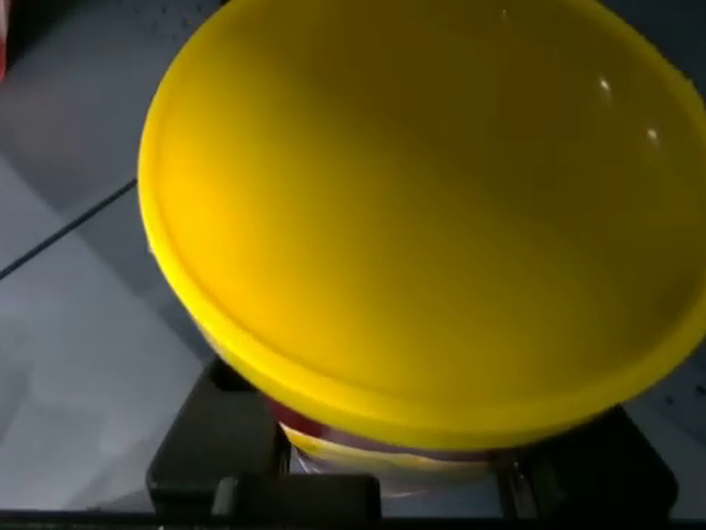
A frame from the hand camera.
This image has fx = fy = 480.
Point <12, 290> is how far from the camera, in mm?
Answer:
286 mm.
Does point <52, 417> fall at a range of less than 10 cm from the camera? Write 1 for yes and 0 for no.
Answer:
0
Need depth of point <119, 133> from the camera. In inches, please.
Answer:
I'd estimate 13.9 in.
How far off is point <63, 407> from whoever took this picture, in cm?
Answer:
Point <63, 407> sits about 25.4 cm away.
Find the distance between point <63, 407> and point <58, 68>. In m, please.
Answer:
I'd say 0.281 m.
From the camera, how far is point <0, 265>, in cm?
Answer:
29.5 cm or so.
